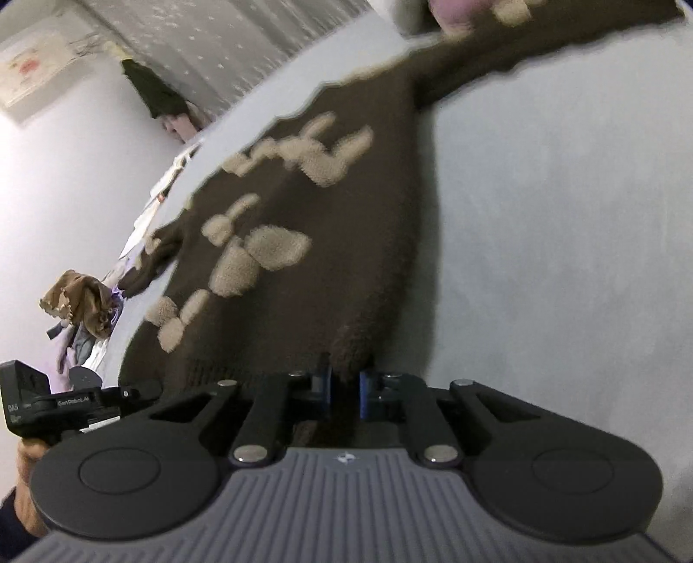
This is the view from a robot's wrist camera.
(1) Can you tell how far point (408, 506) is from the camera, in centimeters? Just the number.
Solution: 4.3
(2) Please report the distance between the lens and point (107, 162). Give it in centimeters. Just the number.
Solution: 169.9
(3) What's nearer the camera in this picture, point (179, 78) or point (105, 190)?
Solution: point (105, 190)
(4) farther from camera: point (393, 387) than point (490, 141)? (yes/no)
Solution: no
(5) Estimate depth: point (419, 469). Give it in centimeters. Just the number.
Solution: 5.3
(6) Based on this photo, what's the distance between point (408, 506) and point (179, 78), in centimeters? Just the number.
Solution: 300.8
(7) Taking depth into account, what's the distance between point (490, 141) and point (105, 190), in centimeters? Just the number.
Solution: 237.0
